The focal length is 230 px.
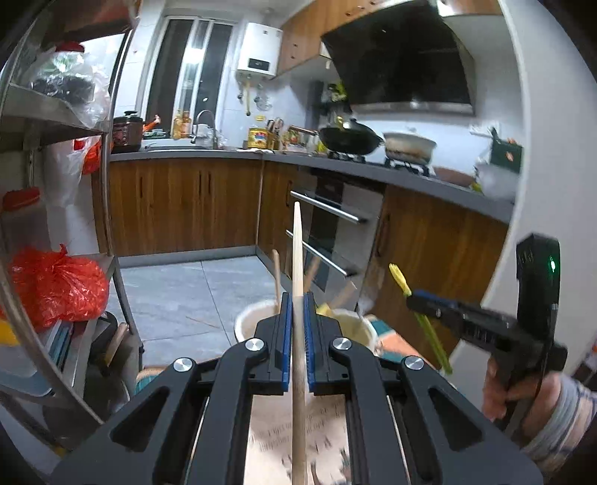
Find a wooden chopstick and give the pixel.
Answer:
[297,254]

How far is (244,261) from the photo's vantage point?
1.688 meters

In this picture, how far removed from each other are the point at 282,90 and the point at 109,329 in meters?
2.100

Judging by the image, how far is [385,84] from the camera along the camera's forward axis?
40.32 inches

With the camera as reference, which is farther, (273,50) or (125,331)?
(273,50)

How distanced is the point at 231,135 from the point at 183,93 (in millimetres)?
651

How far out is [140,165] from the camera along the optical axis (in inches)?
44.53

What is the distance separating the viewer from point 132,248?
128.2 centimetres

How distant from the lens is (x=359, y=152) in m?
1.141

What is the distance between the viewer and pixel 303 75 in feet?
5.058

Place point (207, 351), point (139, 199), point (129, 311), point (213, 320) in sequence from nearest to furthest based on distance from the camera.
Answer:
point (129, 311) < point (207, 351) < point (213, 320) < point (139, 199)

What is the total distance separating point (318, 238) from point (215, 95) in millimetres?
1742

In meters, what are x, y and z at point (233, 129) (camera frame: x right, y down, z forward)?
(-0.551, -1.029, 1.817)

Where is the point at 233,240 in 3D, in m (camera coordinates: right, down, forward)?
(-0.456, -0.031, 1.656)

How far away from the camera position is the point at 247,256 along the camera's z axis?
1.763 m

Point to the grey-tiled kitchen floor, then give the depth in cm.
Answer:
(178, 295), 119.4 cm

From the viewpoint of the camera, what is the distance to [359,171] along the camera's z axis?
2.445ft

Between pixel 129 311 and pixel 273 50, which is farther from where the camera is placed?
pixel 273 50

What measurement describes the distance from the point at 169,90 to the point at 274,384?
231.2 cm
